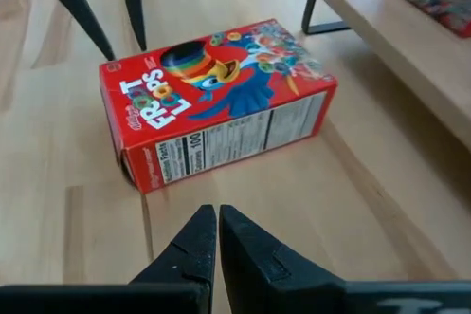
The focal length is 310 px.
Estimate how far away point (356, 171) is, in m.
0.19
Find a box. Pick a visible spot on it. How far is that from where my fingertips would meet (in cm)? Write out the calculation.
Where the fingertips would meet: at (223, 221), depth ~ 10.9 cm
Box: at (219, 98), depth ~ 16.7 cm
Ahead = object depth - fingertip depth = 16.7 - 10.9 = 5.8 cm
Right of the fingertips ~ 0.3 cm
Down from the fingertips ~ -5.7 cm
Total distance = sqrt(ahead**2 + right**2 + down**2) = sqrt(5.8**2 + 0.3**2 + (-5.7)**2) = 8.1 cm
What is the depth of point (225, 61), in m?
0.19
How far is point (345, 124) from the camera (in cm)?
21.0
